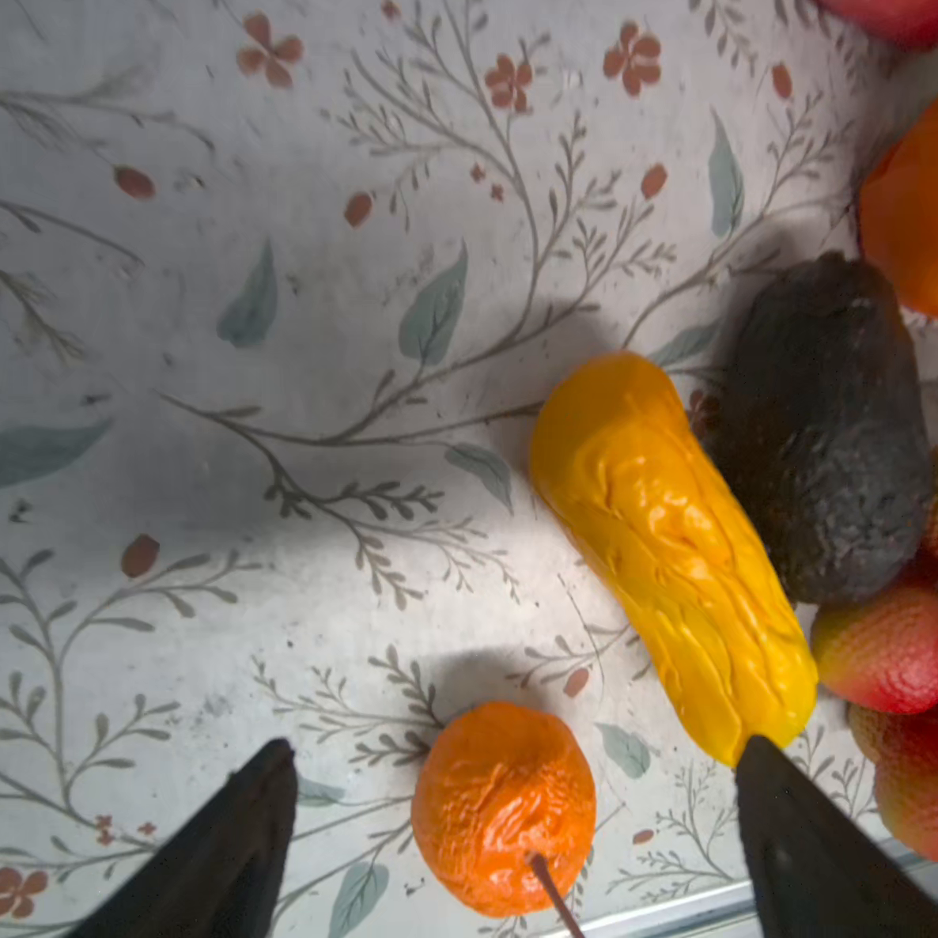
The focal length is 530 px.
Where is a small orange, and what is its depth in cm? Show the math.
Location: (504, 806)
Endpoints: (415, 789), (595, 834)
Size in pixels = sqrt((595 - 415)**2 + (834 - 789)**2) = 186 px
Actual size ~ 5.1 cm
Depth = focal length * actual size / size in pixels = 530 * 5.1 / 186 = 14.5 cm
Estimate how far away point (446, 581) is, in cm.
16.1
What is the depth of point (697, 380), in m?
0.170
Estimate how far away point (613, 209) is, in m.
0.152
